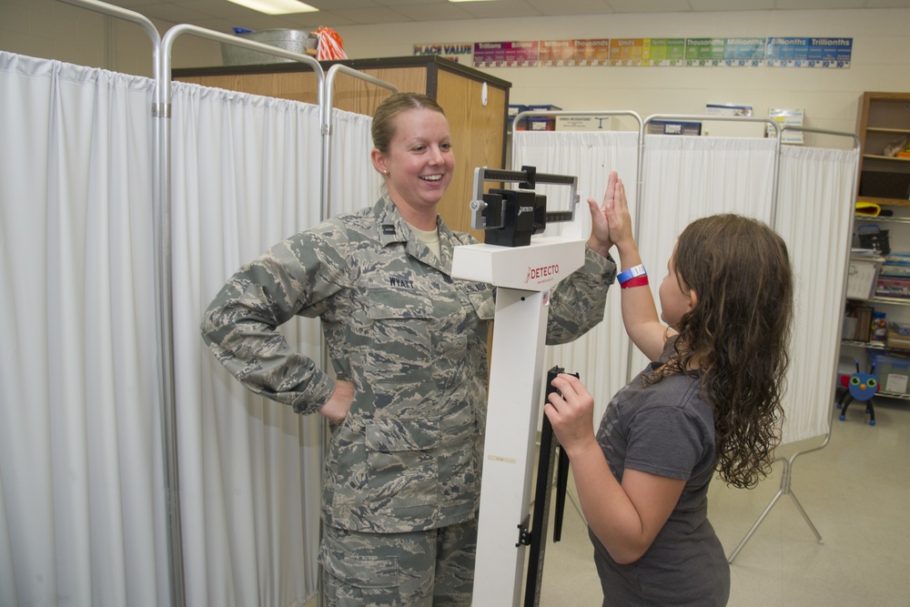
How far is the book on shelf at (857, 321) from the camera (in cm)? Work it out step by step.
Opposite edges: (860, 301), (856, 341)
Physical size ≈ 31.5 cm
Size in the image = √((860 − 856)² + (341 − 301)²) = 40 px
Focal length ≈ 690 px
Distance = focal length × physical size / size in the image = 690 × 31.5 / 40 = 543.4 cm
